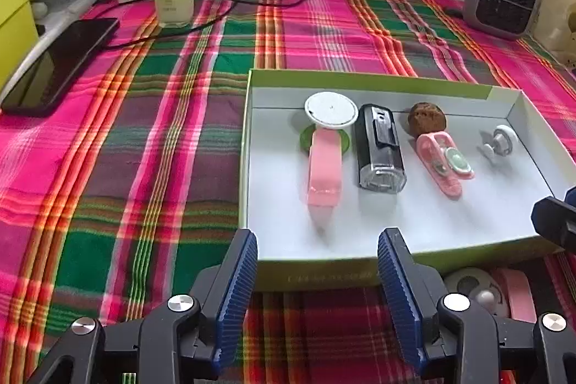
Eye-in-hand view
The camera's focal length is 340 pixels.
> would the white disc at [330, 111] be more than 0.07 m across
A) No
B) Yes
A
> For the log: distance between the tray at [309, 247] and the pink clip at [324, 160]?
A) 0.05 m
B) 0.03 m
A
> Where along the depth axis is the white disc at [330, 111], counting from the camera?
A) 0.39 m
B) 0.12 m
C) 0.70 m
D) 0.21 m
D
